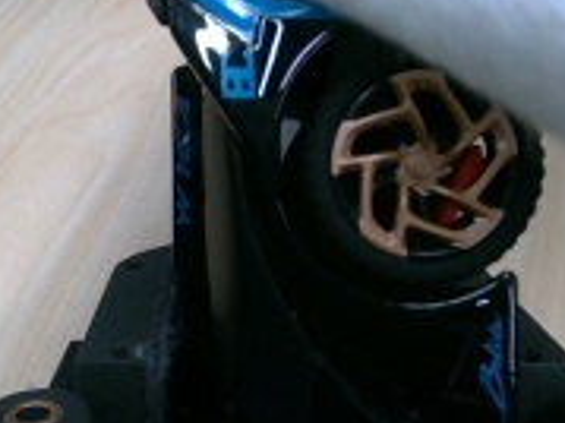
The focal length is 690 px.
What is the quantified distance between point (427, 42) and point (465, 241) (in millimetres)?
20

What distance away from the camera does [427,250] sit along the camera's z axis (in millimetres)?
69

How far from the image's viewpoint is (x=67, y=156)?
205mm

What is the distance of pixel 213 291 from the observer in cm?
7.8

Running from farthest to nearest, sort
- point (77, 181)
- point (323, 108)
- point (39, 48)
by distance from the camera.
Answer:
point (39, 48) → point (77, 181) → point (323, 108)

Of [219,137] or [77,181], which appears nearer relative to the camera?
[219,137]

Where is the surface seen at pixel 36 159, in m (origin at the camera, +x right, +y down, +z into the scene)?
(-0.075, -0.016, 0.204)

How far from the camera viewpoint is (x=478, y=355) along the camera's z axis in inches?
2.79

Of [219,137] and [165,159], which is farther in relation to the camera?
[165,159]

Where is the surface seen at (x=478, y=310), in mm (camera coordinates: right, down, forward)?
(20, 10, 71)

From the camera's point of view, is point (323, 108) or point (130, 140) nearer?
point (323, 108)

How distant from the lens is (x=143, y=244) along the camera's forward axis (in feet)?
0.619

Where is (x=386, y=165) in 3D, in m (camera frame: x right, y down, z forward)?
(0.010, -0.004, 0.069)

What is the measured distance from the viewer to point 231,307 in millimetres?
74

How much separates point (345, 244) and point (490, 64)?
0.82 inches

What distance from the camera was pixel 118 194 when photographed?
19.8 cm

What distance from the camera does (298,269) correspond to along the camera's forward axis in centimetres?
7.0

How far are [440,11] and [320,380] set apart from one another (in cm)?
3.7

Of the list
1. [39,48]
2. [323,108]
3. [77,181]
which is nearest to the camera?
[323,108]

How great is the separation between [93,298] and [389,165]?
12.9 centimetres

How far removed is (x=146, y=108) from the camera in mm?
217

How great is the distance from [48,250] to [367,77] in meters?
0.141
